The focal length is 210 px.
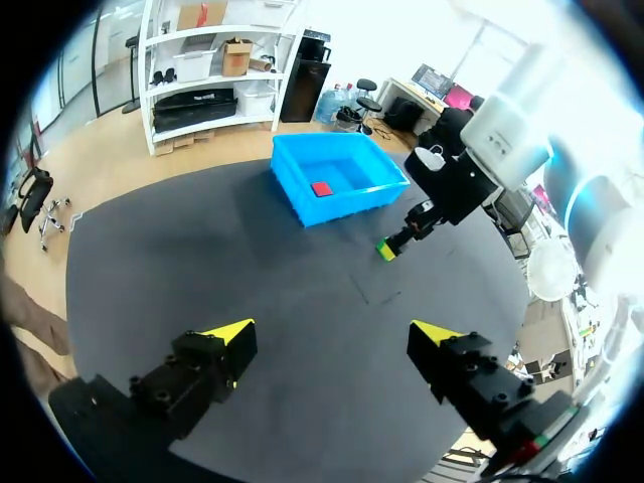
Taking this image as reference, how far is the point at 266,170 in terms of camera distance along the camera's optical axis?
0.379 m

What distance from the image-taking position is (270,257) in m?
0.292

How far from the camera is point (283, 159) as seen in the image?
1.048 feet

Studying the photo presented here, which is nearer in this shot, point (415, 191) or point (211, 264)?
point (211, 264)

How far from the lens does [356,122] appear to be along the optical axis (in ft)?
5.833

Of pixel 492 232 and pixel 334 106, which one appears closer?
pixel 492 232

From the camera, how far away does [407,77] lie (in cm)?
199.5

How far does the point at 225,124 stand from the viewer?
1339 millimetres

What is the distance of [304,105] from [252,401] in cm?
214.6

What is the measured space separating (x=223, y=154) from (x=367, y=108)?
1.496m

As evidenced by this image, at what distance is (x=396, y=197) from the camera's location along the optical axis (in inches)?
18.27

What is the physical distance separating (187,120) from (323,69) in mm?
1220

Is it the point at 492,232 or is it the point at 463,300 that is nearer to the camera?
the point at 463,300

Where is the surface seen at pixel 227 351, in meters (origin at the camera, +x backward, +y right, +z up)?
(-0.071, -0.042, -0.043)

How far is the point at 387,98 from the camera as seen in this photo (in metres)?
2.210

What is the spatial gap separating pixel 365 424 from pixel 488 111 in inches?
15.72

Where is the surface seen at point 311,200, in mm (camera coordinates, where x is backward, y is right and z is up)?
(-282, -27, 62)

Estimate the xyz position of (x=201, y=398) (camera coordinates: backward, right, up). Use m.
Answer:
(-0.046, -0.043, -0.050)

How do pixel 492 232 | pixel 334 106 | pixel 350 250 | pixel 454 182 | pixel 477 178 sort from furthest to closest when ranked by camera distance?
pixel 334 106, pixel 492 232, pixel 350 250, pixel 454 182, pixel 477 178

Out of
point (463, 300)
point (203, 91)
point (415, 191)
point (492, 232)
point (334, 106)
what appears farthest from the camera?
point (334, 106)

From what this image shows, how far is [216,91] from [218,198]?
1.703m

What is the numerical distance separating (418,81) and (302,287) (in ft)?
9.920

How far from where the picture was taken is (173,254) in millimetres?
241
